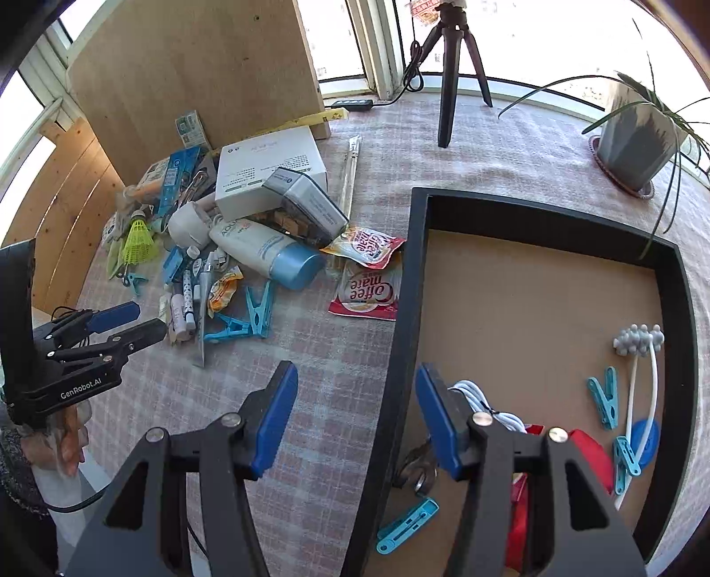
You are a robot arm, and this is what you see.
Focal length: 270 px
> Find the tray and give the pixel. If something is missing from the image, reply "unknown".
(401, 310)
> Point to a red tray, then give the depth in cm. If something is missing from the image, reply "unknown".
unknown
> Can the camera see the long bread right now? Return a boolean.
False
> What is the distance between the camera and the black tripod at pixel (448, 84)? If something is missing from the image, reply "unknown".
22.9 centimeters.
